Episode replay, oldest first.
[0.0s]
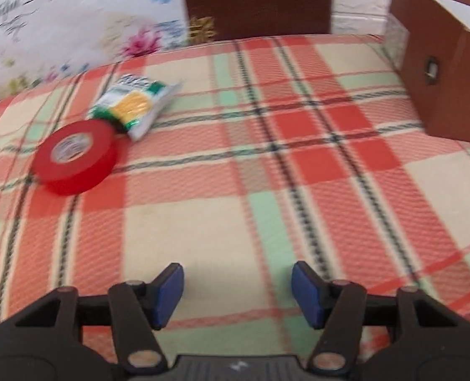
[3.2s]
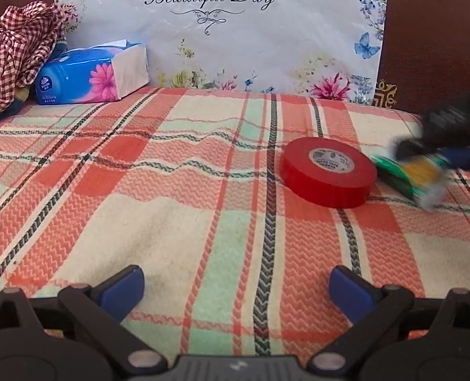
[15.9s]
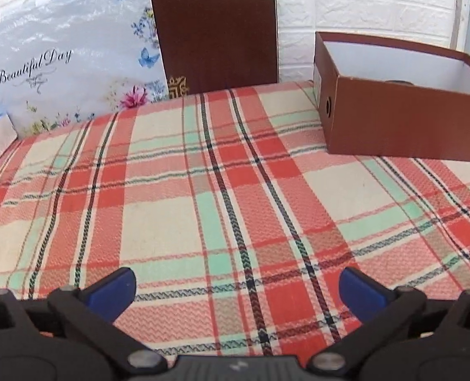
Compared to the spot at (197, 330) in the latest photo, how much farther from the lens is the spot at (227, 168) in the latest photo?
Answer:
6.1 inches
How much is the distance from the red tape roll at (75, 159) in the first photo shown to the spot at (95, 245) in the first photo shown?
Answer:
3.0 inches
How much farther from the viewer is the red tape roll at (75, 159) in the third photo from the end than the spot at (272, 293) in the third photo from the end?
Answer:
2.3 inches
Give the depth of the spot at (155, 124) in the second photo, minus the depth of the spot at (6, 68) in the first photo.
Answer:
-1.9 inches
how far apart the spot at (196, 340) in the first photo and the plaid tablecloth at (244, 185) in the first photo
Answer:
4.2 inches
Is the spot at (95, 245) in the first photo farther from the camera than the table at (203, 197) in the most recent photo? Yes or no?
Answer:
No
